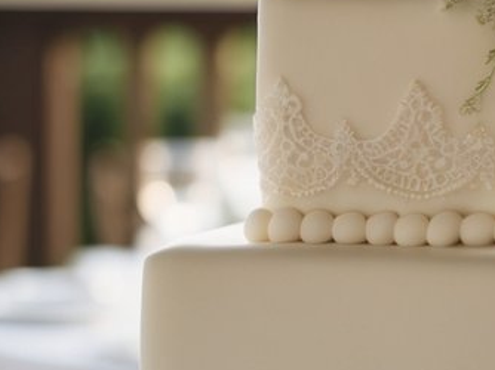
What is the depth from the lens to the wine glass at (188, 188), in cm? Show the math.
Opposite edges: (180, 140), (180, 241)
Actual size parallel to the image plane ≈ 16.5 cm
Apparent size = 241 - 140 = 101 px
Focal length ≈ 2460 px
Depth = focal length × actual size / apparent size = 2460 × 16.5 / 101 = 401.9 cm
